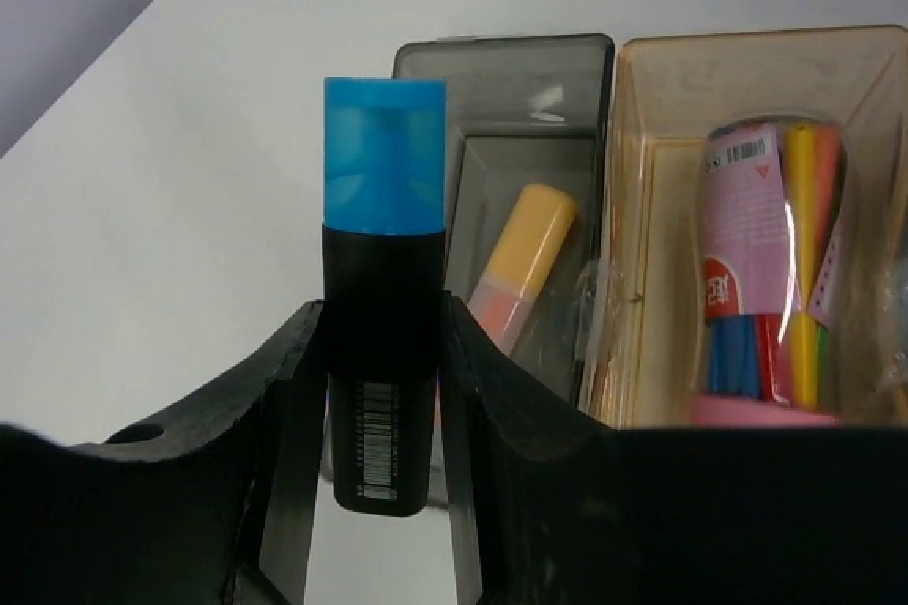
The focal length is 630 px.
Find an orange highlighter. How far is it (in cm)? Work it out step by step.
Pixel: (538, 226)
Edges: (492, 253), (544, 278)
Size in pixels = sqrt((544 - 492)**2 + (278 - 253)**2) = 58 px
Physical size ~ 2.3 cm
Depth = focal length * physical size / size in pixels = 630 * 2.3 / 58 = 25.0 cm
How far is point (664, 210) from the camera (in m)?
0.248
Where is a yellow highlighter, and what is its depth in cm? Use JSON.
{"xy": [801, 156], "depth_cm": 19.6}
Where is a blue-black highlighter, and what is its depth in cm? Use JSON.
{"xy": [383, 139], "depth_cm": 12.4}
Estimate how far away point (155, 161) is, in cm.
36.6
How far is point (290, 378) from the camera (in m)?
0.094
